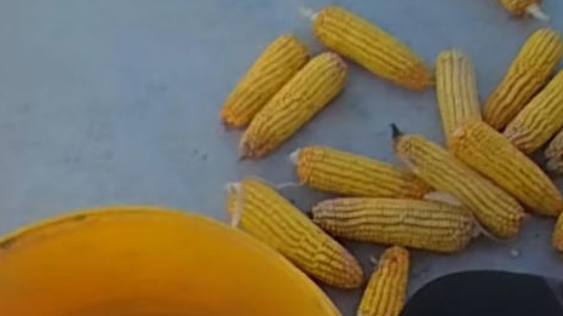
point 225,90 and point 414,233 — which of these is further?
point 225,90

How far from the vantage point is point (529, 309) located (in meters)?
0.387

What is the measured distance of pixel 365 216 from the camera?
78.9 cm

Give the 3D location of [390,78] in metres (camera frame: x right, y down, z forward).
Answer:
(0.135, -0.099, 0.915)

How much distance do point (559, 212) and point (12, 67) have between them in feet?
2.243

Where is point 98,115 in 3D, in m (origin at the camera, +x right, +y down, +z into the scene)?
(-0.215, -0.050, 0.912)

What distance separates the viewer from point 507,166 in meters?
0.792

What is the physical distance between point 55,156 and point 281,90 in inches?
10.59

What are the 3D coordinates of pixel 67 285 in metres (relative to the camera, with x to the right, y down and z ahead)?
(-0.145, 0.087, 0.522)

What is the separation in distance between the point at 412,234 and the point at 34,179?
16.59 inches

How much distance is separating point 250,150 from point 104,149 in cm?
17.2

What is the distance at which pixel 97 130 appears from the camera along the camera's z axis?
2.962ft

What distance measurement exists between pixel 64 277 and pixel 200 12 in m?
0.559

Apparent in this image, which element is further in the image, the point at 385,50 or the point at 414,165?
the point at 385,50

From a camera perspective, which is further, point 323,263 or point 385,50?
point 385,50

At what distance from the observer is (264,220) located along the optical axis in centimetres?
79.5

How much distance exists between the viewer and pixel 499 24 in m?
0.984

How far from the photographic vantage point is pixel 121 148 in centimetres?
89.4

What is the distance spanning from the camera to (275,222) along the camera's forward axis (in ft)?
2.597

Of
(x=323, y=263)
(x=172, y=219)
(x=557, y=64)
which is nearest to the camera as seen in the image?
(x=172, y=219)

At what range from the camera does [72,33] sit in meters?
0.985

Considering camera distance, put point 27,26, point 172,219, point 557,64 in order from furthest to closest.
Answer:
point 27,26
point 557,64
point 172,219

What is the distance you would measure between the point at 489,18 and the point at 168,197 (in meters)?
0.488
